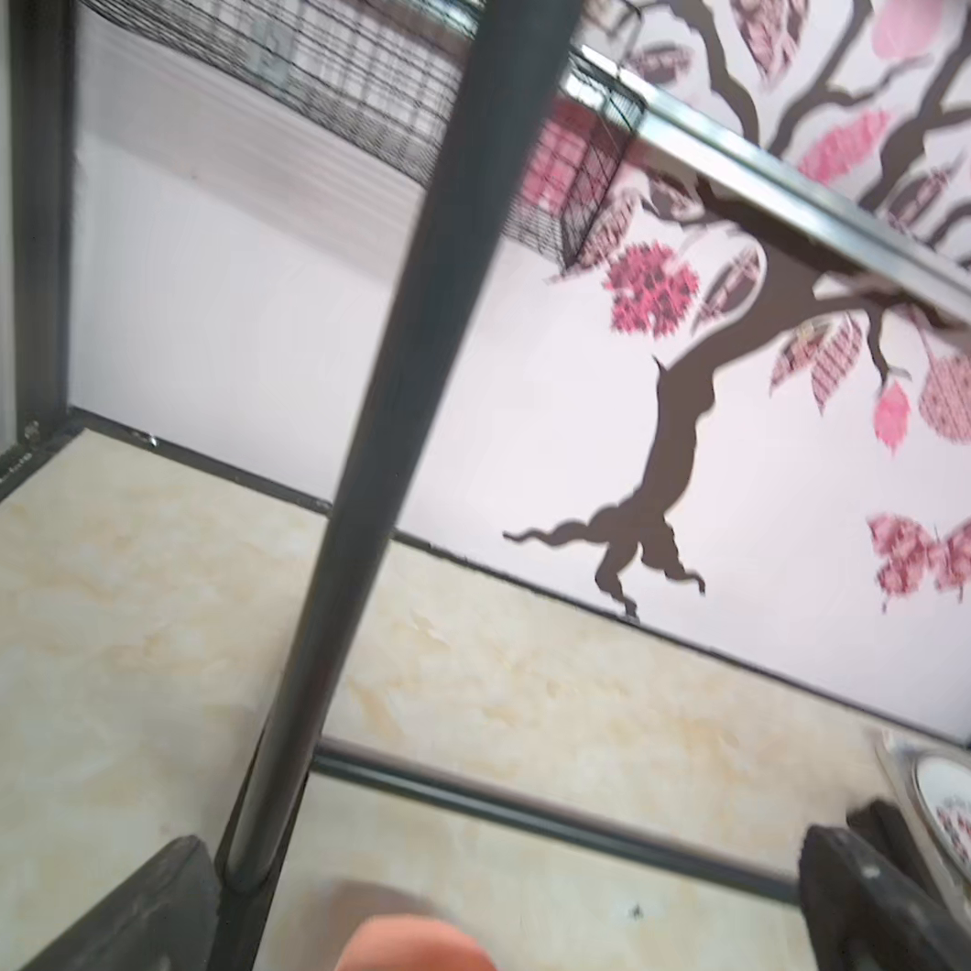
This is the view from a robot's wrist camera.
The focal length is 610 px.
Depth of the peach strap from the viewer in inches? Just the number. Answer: 12.9
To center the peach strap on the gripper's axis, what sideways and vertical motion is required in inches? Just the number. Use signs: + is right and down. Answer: (-1.9, 9.8)
